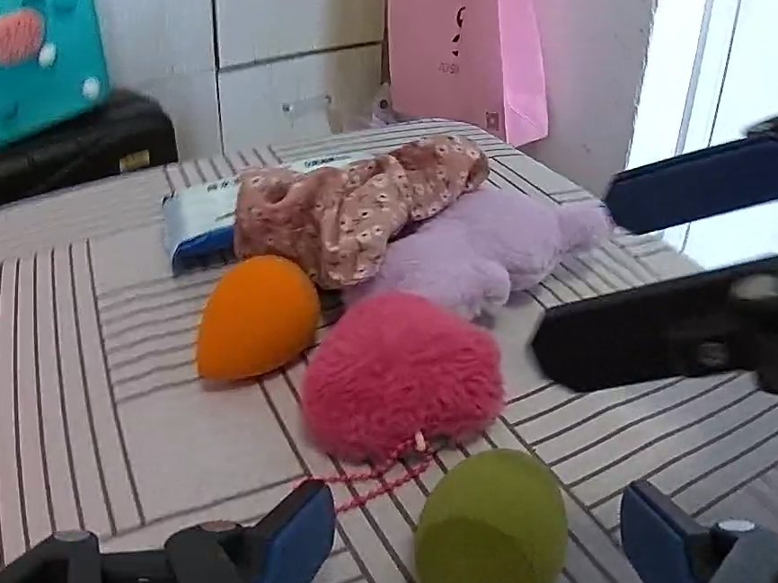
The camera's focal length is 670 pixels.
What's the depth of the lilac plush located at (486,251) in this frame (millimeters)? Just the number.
262

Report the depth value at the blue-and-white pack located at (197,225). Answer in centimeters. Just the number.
30.0

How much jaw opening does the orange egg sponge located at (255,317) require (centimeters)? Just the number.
4.5

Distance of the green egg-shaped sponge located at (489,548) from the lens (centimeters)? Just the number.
15.5

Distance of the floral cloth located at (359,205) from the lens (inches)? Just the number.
9.8

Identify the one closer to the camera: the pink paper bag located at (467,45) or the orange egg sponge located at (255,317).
orange egg sponge

